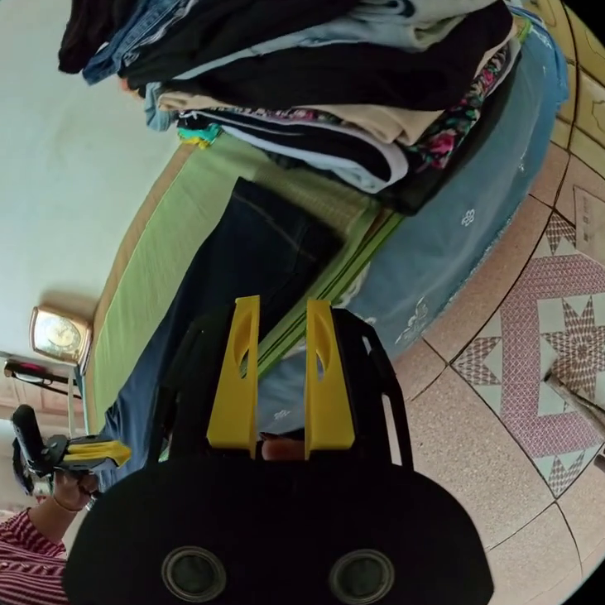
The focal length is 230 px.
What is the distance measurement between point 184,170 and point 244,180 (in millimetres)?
608

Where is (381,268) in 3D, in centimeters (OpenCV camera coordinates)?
(10.6, -4.6, 30.5)

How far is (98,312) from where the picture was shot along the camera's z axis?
1.205 metres

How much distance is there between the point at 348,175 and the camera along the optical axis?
260 mm

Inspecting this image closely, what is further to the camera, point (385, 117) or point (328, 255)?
point (328, 255)

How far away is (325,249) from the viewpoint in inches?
12.02

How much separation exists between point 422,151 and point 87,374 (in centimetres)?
202.3

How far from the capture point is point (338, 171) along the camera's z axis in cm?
27.0

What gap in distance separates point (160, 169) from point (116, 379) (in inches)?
44.42

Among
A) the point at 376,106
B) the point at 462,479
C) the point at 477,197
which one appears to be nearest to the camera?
the point at 376,106

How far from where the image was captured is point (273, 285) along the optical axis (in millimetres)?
343

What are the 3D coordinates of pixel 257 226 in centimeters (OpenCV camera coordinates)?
(-8.0, -13.9, 40.7)

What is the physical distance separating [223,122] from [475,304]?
1003 mm

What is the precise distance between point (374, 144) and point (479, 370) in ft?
3.037

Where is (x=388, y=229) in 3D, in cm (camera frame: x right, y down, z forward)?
(11.2, -9.3, 28.4)

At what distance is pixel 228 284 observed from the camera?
0.418 m

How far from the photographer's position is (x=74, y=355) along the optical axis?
1.234 metres

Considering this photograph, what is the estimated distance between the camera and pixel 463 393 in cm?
74.4

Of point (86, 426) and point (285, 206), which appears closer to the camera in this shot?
point (285, 206)

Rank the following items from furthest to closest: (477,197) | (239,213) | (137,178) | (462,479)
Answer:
(137,178)
(462,479)
(239,213)
(477,197)

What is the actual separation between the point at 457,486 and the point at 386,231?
1027mm

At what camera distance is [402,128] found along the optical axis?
0.476 ft

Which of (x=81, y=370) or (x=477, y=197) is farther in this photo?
(x=81, y=370)
